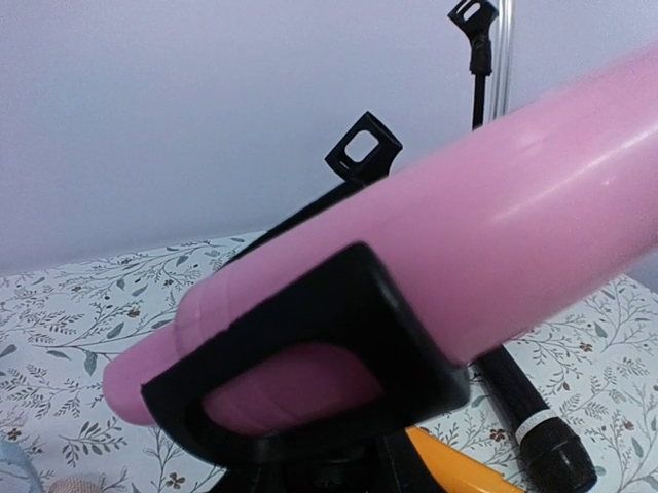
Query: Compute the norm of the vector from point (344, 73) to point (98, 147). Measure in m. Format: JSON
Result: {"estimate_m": 0.421}
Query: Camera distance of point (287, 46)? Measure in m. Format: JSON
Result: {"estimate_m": 0.502}
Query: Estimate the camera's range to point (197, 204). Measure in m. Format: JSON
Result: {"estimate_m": 0.546}
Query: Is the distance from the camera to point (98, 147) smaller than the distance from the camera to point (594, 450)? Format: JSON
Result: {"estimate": false}
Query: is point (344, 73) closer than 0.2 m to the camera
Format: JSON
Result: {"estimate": false}
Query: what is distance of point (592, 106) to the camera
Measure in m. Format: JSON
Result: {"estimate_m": 0.038}
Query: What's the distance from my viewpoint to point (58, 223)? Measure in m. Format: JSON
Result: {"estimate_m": 0.454}
